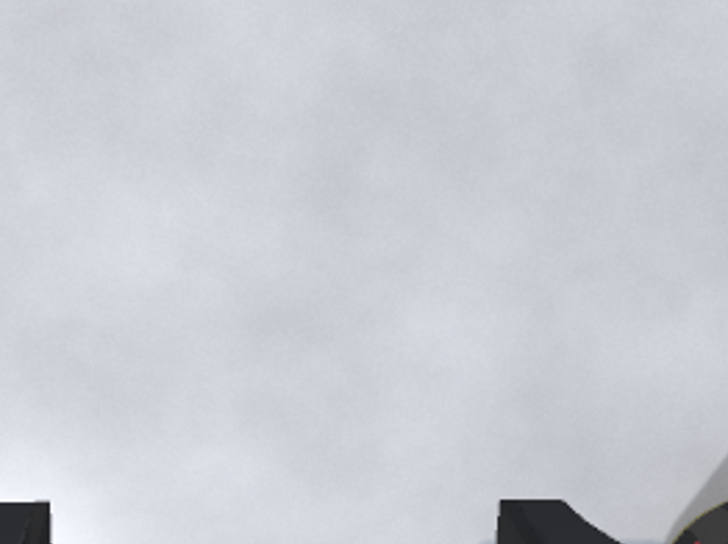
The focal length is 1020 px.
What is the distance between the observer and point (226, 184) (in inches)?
10.24

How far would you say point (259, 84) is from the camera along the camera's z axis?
25.4 cm

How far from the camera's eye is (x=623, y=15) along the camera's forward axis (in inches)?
10.46

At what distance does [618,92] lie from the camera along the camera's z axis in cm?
27.1

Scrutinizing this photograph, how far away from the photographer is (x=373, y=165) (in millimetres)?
265

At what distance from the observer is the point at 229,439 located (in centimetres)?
28.0

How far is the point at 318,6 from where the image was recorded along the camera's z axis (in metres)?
0.252

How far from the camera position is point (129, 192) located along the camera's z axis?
0.256 metres
